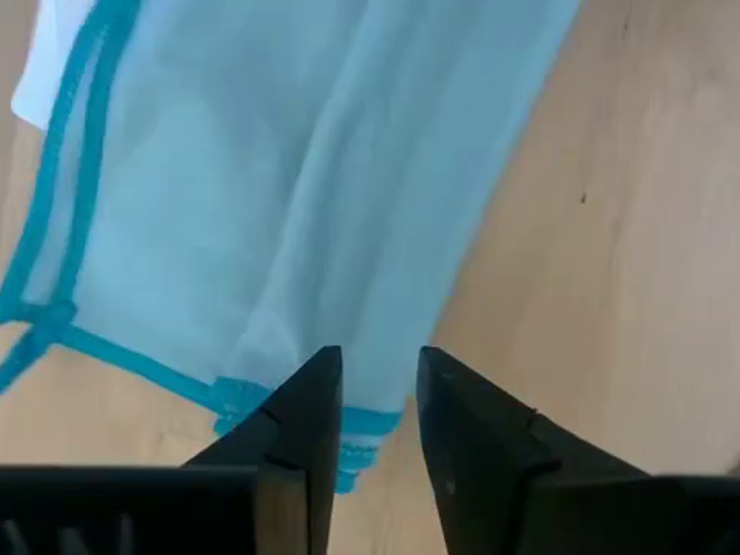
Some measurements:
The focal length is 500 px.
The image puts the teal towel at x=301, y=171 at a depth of 15 centimeters.
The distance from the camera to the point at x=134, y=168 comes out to 15 centimeters.
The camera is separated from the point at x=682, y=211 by 14 centimeters.
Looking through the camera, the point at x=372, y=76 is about 15 centimeters away.
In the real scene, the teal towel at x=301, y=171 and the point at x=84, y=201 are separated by 7 centimeters, point to point.
